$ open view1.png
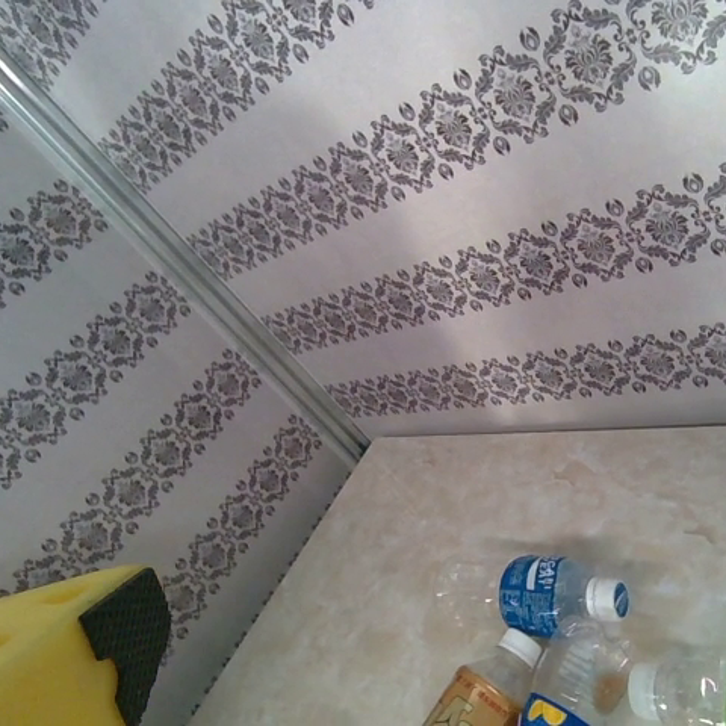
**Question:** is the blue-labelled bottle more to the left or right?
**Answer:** Right

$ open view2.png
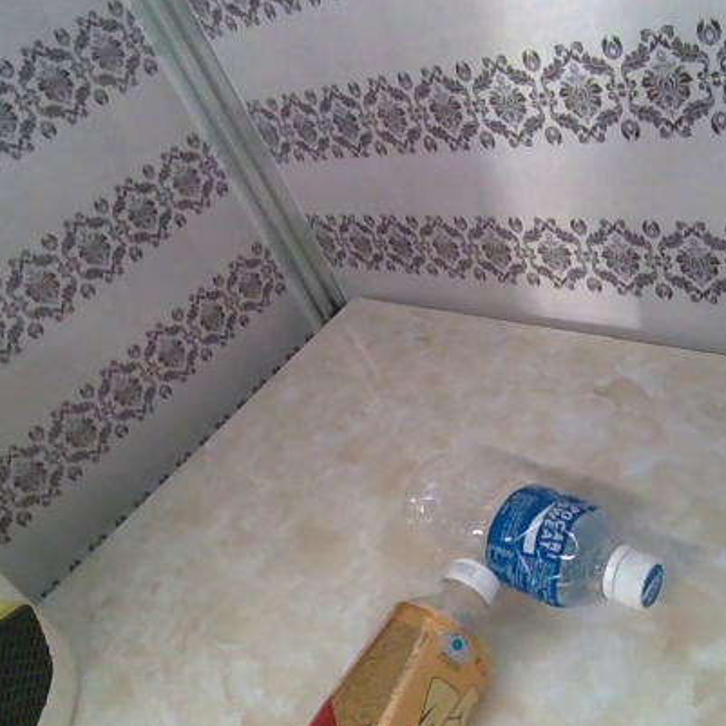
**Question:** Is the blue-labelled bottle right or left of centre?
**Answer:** Right

